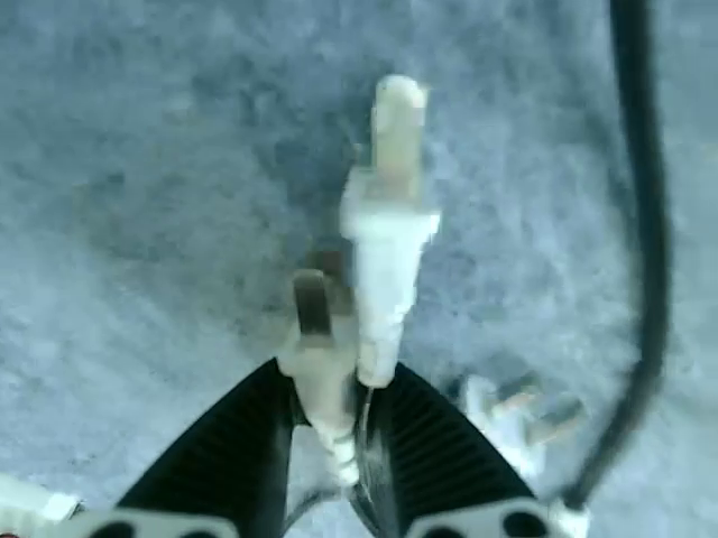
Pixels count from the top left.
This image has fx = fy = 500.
(1) Hey, which is nearer the camera, the white two-prong plug at (381, 241) or the point at (318, 258)?
Solution: Comparing the white two-prong plug at (381, 241) and the point at (318, 258), the smaller distance from the camera belongs to the white two-prong plug at (381, 241).
(2) distance from the white two-prong plug at (381, 241) to the point at (539, 487)? No need to be exact.
Solution: Going straight from the white two-prong plug at (381, 241) to the point at (539, 487) covers 10 centimeters.
(3) What's the depth of the point at (642, 517) in this frame? No need to be exact.
Solution: The point at (642, 517) appears at a camera distance of 14 centimeters.
(4) Now determine: the point at (432, 450) or the point at (477, 371), which is farther from the camera?
Solution: Comparing the point at (477, 371) and the point at (432, 450), the more distant object is the point at (477, 371).
